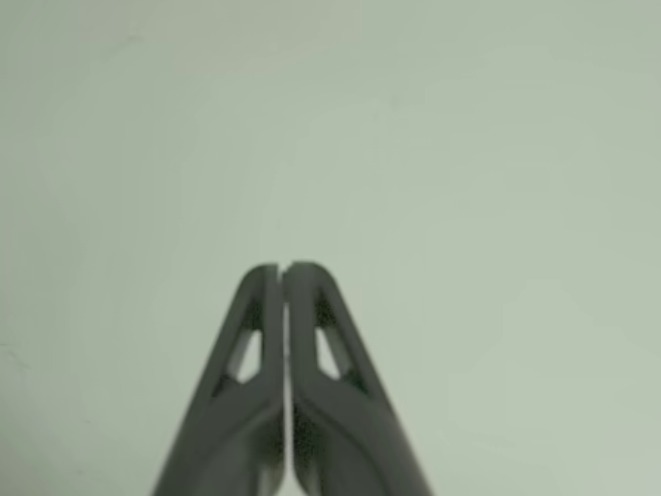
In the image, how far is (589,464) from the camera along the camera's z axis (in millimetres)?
898

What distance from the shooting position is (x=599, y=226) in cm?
72.8

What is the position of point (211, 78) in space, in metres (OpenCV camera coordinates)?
(-0.105, -0.150, 0.630)

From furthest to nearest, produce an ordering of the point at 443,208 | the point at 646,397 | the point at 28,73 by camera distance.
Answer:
1. the point at 646,397
2. the point at 443,208
3. the point at 28,73

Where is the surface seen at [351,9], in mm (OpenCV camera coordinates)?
(18, -201, 605)

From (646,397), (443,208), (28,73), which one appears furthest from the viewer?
(646,397)

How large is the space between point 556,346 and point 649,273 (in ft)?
0.397

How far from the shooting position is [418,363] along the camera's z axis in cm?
80.7

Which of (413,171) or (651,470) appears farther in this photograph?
(651,470)

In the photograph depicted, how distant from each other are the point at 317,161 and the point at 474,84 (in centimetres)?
15.5

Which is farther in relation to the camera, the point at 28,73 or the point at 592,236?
the point at 592,236

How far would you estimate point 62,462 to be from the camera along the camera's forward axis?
869mm

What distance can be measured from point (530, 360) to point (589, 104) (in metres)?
0.293

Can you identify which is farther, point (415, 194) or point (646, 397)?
point (646, 397)

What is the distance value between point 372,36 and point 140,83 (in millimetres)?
207

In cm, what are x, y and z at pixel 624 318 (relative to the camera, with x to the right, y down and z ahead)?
(30.8, 7.3, 78.7)

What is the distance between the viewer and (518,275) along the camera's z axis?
2.468 feet

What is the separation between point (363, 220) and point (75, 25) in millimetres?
320

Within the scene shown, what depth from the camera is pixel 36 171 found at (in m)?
0.667

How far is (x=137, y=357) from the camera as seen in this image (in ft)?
2.582

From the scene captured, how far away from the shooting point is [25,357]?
2.571 ft

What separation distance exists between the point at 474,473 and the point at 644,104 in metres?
0.477

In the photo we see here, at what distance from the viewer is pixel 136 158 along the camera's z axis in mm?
664
